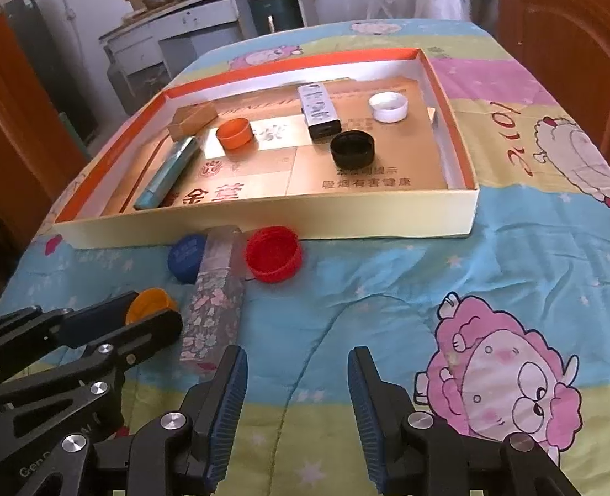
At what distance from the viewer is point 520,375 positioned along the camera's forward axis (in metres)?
0.12

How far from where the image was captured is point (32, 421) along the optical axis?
0.08 metres

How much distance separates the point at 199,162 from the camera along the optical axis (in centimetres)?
27.2

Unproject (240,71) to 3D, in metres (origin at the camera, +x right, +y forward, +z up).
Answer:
(-0.069, 0.335, 0.195)

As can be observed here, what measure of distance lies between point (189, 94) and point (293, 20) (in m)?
1.49

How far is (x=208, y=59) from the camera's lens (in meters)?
0.55

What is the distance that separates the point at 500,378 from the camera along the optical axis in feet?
0.39

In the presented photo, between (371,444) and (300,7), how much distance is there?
1862 mm

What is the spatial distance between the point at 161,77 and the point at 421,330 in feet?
7.04

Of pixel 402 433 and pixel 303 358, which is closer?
pixel 402 433

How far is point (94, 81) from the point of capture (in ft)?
7.16

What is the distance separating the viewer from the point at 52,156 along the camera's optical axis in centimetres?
31.0

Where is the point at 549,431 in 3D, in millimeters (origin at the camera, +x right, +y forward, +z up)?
(102, 98, -74)

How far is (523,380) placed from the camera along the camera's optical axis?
116 millimetres

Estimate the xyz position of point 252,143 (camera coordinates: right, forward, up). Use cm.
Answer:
(-4.2, 26.6, 8.5)

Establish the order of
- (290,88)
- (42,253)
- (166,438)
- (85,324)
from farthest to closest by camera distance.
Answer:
(290,88) → (42,253) → (85,324) → (166,438)

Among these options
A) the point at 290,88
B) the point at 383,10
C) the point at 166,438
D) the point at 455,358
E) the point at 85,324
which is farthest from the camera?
the point at 383,10

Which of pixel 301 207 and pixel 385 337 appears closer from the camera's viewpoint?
pixel 385 337

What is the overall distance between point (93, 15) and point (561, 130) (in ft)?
9.53

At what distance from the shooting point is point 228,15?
1.40 m

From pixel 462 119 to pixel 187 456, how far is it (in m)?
0.29

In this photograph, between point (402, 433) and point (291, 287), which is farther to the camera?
point (291, 287)

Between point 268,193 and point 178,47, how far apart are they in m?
1.99
